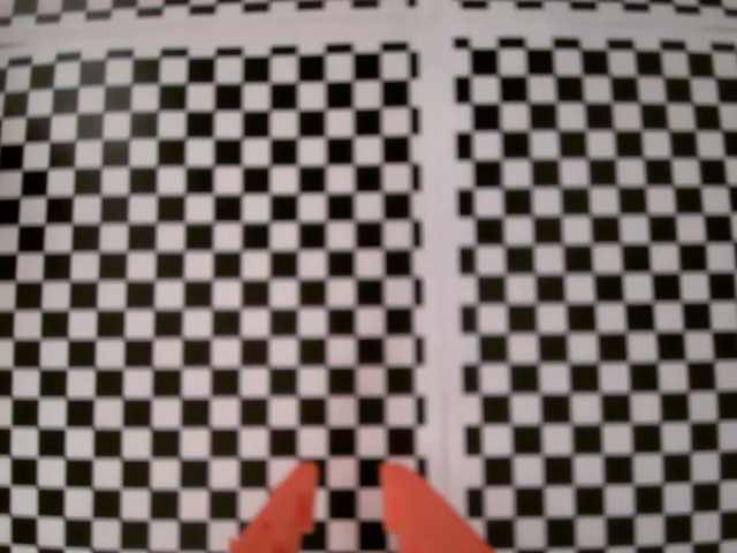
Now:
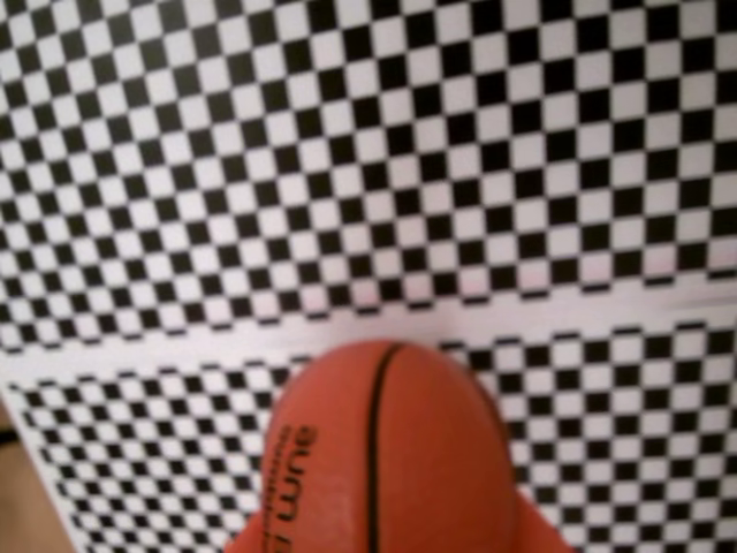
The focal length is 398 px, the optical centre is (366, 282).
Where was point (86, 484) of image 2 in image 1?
out of view
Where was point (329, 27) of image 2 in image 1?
moved
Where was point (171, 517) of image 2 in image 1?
out of view
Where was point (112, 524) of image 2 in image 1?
out of view
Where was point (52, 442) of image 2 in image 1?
out of view
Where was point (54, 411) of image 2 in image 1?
out of view
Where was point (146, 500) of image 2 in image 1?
out of view
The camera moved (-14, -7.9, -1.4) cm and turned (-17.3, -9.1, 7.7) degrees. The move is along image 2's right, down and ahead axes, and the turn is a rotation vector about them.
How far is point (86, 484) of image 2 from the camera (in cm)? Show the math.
Same point in image 1: out of view, so can't triangulate
Depth by eye ≈ 12.5 cm
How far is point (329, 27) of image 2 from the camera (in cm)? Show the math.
Same point in image 1: it moved, so can't triangulate
Depth by eye ≈ 8.4 cm
